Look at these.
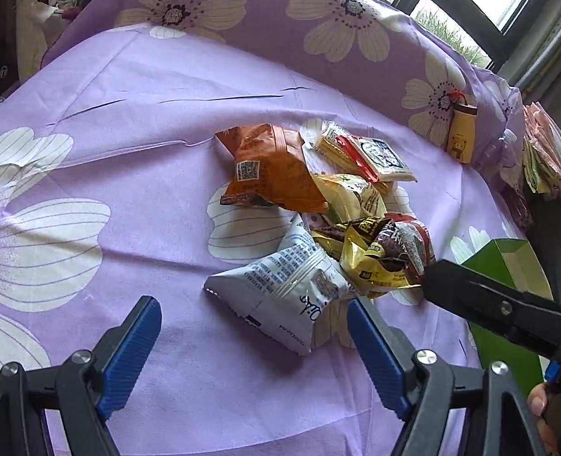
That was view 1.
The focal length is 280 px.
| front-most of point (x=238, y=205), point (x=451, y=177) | Point (x=238, y=205) |
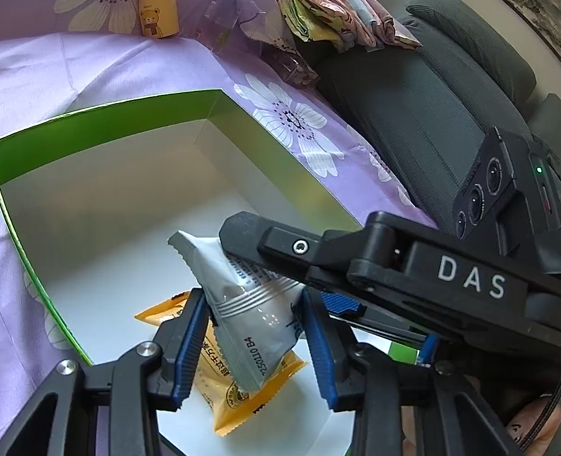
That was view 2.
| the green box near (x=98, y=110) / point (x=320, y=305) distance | 0.169 metres |
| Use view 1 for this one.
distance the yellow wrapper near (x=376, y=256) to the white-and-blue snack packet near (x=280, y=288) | 0.069 metres |
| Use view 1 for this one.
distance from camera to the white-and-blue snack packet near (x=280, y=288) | 0.151 metres |
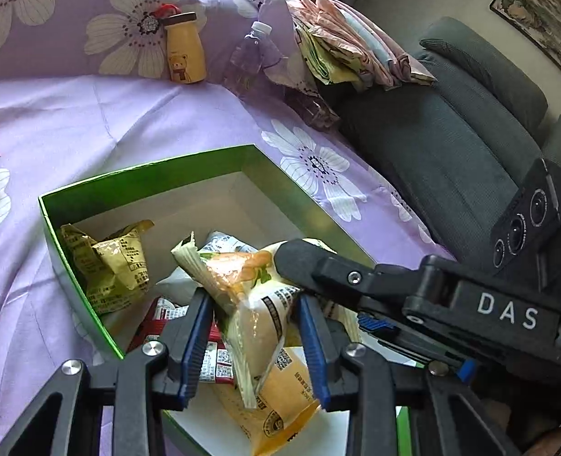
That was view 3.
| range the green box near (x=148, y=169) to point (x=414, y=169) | 0.702 metres |
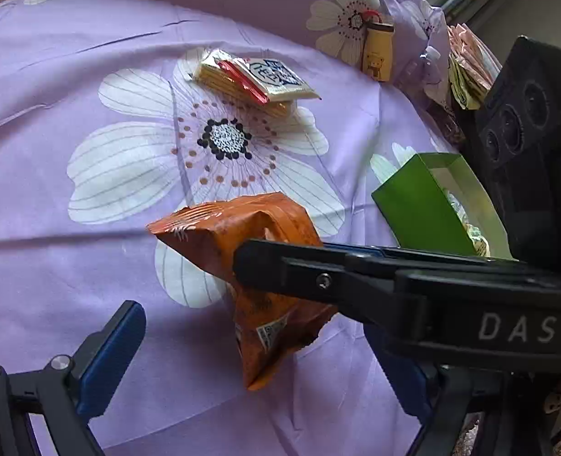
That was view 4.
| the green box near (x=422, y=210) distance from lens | 0.249 metres |
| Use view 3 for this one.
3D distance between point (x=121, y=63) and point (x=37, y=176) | 0.316 metres |
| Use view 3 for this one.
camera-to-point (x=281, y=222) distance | 0.279 metres |
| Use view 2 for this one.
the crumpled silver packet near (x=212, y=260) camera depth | 0.105 metres |
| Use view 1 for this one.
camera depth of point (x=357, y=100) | 0.457 metres |
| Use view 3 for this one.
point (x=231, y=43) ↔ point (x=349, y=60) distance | 0.313 metres |
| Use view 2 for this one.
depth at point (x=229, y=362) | 0.110 metres |
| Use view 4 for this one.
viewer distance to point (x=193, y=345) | 0.134 metres |
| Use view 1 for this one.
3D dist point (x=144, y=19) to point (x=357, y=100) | 0.417 metres |
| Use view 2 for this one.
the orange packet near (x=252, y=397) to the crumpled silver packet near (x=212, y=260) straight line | 0.094 metres |
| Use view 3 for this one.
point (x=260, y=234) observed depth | 0.295 metres |
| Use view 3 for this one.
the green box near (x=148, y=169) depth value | 0.178 metres |
